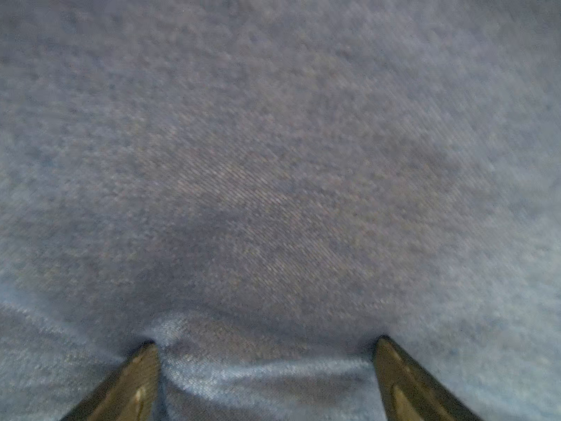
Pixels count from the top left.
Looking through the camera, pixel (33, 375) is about 8.1 cm away.
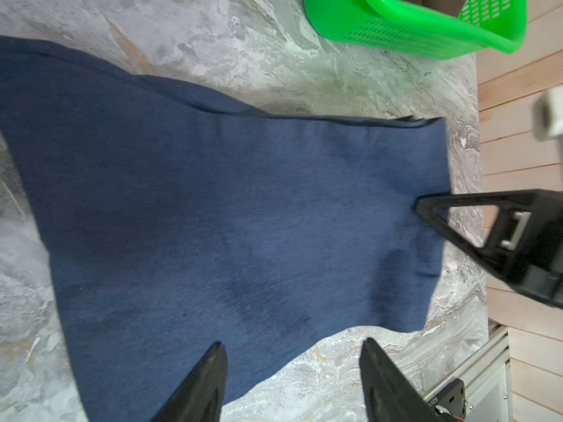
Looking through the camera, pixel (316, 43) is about 28.1 cm away.
